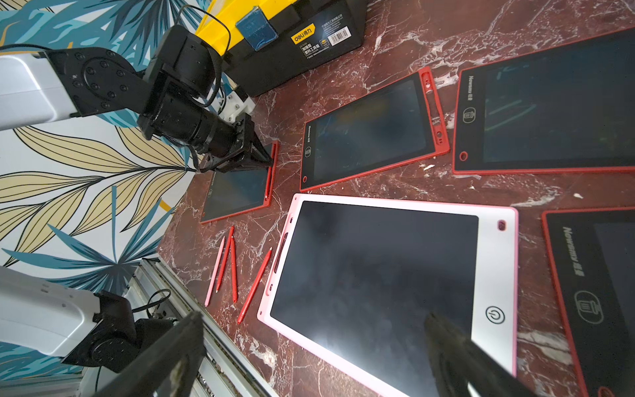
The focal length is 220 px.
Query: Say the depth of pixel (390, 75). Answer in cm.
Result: 36.7
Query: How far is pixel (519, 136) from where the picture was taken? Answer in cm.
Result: 23.2
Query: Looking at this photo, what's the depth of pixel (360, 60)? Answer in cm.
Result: 42.5
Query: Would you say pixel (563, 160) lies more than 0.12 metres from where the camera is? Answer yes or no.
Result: Yes.
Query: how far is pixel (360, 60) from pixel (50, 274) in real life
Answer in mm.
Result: 796
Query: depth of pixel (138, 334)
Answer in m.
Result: 0.359
